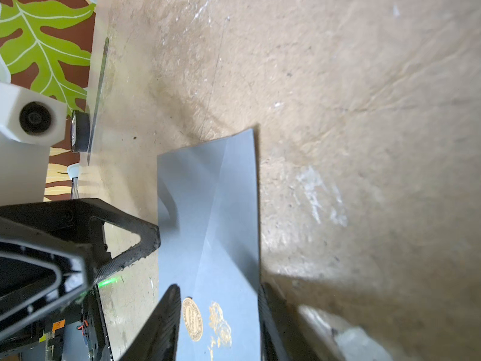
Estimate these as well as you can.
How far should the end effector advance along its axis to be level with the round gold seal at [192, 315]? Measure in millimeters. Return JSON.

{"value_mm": 25}

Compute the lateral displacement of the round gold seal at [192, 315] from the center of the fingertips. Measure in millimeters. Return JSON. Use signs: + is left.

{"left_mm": 19}

